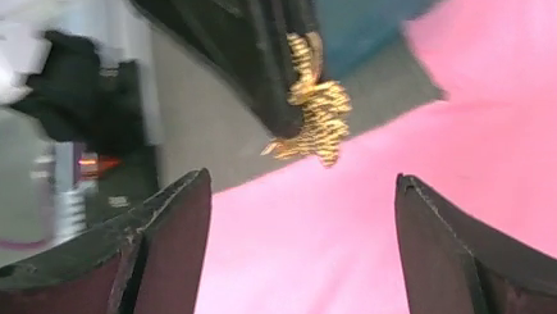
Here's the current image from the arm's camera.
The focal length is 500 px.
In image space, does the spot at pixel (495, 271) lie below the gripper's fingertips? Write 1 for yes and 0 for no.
1.
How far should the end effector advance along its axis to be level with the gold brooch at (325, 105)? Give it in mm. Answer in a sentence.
The forward distance from the fingertips along the approach axis to the gold brooch at (325, 105) is 13 mm.
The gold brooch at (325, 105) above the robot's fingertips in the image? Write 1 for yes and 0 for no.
1.
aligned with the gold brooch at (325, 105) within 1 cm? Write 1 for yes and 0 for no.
0
